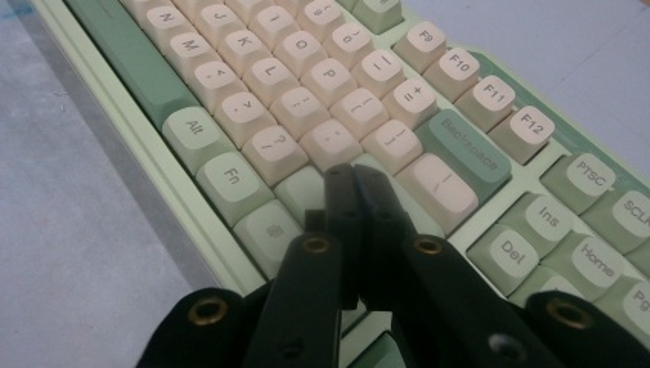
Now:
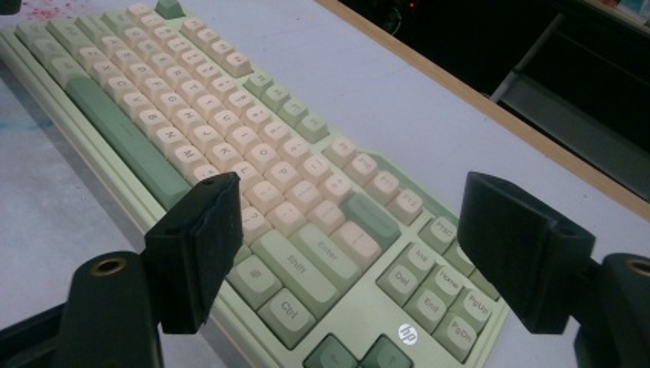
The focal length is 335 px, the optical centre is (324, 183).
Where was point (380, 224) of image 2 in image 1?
[481, 161]
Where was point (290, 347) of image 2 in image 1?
hidden
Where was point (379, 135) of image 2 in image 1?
[475, 32]
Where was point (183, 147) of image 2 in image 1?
[183, 36]
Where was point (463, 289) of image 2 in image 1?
[620, 276]
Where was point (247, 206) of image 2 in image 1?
[272, 124]
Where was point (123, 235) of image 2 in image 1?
[109, 160]
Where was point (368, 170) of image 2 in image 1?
[465, 75]
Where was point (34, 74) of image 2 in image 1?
out of view
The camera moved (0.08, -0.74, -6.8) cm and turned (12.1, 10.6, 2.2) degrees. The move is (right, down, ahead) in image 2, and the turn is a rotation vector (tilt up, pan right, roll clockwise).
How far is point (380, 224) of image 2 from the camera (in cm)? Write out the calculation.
In image 1: (481, 161)
Lens distortion: small
Corrected for the turn = (481, 161) rotated by (-12.1, -10.6, -2.2) degrees = (412, 227)
Disparity in x = 412 − 380 = 32 px
Pixels from centre = 412 − 324 = 88 px
Depth = (focal length × move right − pixels from centre × move ahead) ÷ disparity = (335 × 0.08 − 88 × (-6.8)) ÷ 32 = (26.8 − (-598.4)) ÷ 32 = 625.2 ÷ 32 = 19.5 cm
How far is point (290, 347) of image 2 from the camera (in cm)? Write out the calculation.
In image 1: hidden, so can't triangulate
Estimated depth ≈ 15.0 cm
